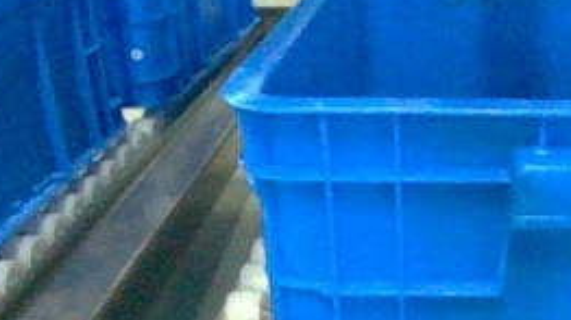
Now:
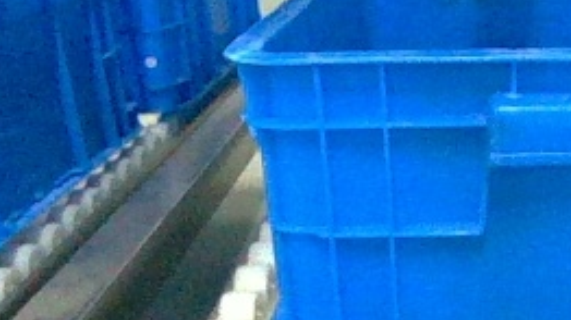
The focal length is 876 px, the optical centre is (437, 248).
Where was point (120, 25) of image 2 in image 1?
[105, 16]
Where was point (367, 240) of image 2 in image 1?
[374, 298]
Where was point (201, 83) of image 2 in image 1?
[189, 74]
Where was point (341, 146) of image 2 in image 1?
[348, 198]
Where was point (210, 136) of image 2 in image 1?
[199, 138]
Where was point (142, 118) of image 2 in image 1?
[127, 113]
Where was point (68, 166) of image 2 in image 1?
[49, 171]
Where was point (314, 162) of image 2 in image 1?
[319, 214]
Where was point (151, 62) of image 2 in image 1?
[137, 54]
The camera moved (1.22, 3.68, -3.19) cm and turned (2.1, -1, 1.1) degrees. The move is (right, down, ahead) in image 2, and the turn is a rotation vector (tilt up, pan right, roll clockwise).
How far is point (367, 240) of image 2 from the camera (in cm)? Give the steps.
In image 1: (374, 298)
Lens distortion: small
Corrected for the turn = (374, 298) rotated by (-2.1, 1, -1.1) degrees = (390, 331)
Shift in y = 331 - 240 = 91 px
Pixels from centre = 331 - 248 = 83 px
Depth = (focal length * move down - pixels from centre * move ahead) / shift = (876 * 3.68 - 83 * (-3.19)) / 91 = (3223.68 - (-264.77)) / 91 = 3488.45 / 91 = 38.3 cm
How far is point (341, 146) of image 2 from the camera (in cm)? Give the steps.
In image 1: (348, 198)
Lens distortion: small
Corrected for the turn = (348, 198) rotated by (-2.1, 1, -1.1) degrees = (363, 232)
Shift in y = 232 - 146 = 86 px
Pixels from centre = 232 - 248 = -16 px
Depth = (focal length * move down - pixels from centre * move ahead) / shift = (876 * 3.68 - (-16) * (-3.19)) / 86 = (3223.68 - 51.04) / 86 = 3172.64 / 86 = 36.9 cm
